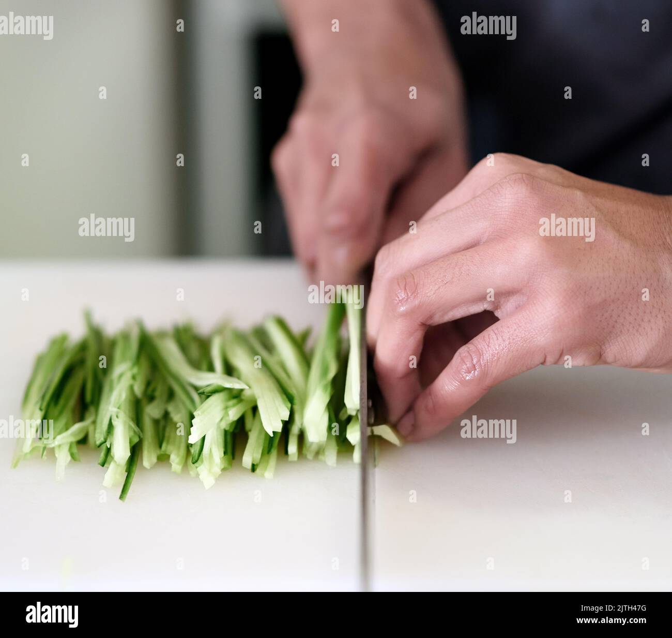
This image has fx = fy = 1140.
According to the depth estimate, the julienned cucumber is 20.7in from the camera.
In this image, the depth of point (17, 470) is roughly 20.0in.
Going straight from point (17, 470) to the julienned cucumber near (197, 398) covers 3.4in.
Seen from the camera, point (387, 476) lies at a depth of 19.6in.
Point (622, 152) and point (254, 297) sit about 10.3in from each other.
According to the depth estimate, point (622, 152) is 29.5in from the camera.
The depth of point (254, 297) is 27.6in.
